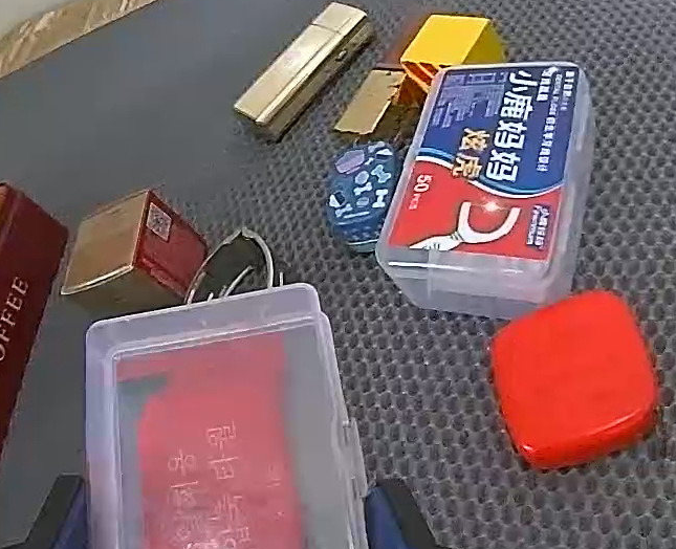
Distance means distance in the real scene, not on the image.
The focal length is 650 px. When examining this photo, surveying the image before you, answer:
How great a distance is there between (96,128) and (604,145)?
1.100 ft

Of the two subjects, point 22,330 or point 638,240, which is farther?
point 22,330

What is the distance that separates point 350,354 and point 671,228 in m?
0.124

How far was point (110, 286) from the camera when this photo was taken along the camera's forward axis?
0.253m

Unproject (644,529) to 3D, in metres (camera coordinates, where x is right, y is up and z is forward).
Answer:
(0.090, -0.069, 0.159)

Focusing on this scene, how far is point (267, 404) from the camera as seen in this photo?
0.376 ft

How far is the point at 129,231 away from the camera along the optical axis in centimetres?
25.6

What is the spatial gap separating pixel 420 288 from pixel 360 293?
0.040 m

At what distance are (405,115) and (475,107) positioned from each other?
0.180 feet

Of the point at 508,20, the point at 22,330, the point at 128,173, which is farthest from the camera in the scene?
the point at 128,173

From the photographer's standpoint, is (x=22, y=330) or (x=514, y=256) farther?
(x=22, y=330)

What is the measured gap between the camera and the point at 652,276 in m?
0.193

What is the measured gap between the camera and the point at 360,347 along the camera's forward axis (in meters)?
0.231

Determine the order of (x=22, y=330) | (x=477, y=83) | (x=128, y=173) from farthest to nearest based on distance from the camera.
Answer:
(x=128, y=173), (x=22, y=330), (x=477, y=83)

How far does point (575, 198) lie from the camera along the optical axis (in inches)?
7.74

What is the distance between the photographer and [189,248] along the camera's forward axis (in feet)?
0.900

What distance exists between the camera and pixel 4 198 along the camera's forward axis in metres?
0.329

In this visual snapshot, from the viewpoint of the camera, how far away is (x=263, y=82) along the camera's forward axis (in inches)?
12.40

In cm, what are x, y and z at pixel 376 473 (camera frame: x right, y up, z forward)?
(1.4, -6.3, 20.1)

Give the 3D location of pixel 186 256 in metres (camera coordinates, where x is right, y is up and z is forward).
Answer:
(-0.065, 0.008, 0.271)

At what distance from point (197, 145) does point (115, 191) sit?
0.061 m

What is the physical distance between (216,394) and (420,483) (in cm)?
10.2
